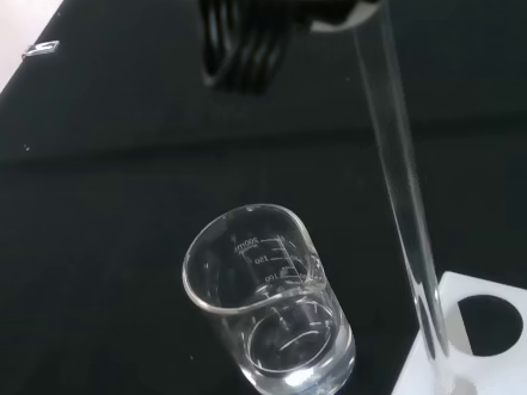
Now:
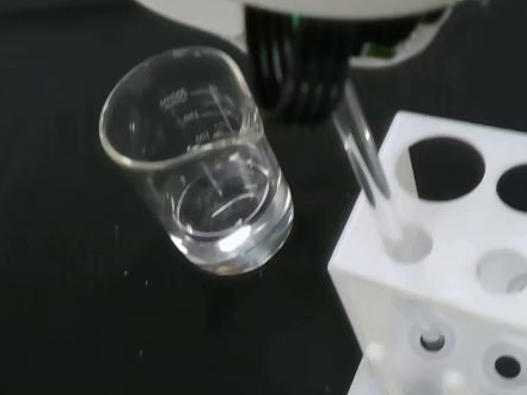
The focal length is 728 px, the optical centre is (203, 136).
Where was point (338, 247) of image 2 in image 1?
[395, 392]
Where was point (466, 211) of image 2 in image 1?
[507, 366]
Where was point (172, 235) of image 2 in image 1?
[243, 368]
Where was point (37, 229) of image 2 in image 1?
[120, 356]
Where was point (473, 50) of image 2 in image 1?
[519, 203]
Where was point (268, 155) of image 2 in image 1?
[331, 299]
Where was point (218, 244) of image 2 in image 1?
[285, 379]
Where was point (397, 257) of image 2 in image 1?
out of view
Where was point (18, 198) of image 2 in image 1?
[103, 326]
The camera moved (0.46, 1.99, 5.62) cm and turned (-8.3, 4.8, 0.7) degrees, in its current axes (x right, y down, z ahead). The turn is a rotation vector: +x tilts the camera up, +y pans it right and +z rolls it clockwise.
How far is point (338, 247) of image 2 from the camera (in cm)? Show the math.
In image 1: (395, 392)
Lens distortion: small
Corrected for the turn = (395, 392) rotated by (8.3, -4.8, -0.7) degrees = (327, 273)
Parallax in y = 273 - 247 = 26 px
Pixels from centre = 273 - 136 = 137 px
Depth = (focal length * move down - pixels from centre * move ahead) / parallax = (728 * 1.99 - 137 * 5.62) / 26 = (1448.72 - 769.94) / 26 = 678.78 / 26 = 26.1 cm
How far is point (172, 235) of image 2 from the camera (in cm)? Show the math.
In image 1: (243, 368)
Lens distortion: small
Corrected for the turn = (243, 368) rotated by (8.3, -4.8, -0.7) degrees = (184, 256)
Parallax in y = 256 - 235 = 21 px
Pixels from centre = 256 - 136 = 120 px
Depth = (focal length * move down - pixels from centre * move ahead) / parallax = (728 * 1.99 - 120 * 5.62) / 21 = (1448.72 - 674.4) / 21 = 774.32 / 21 = 36.9 cm
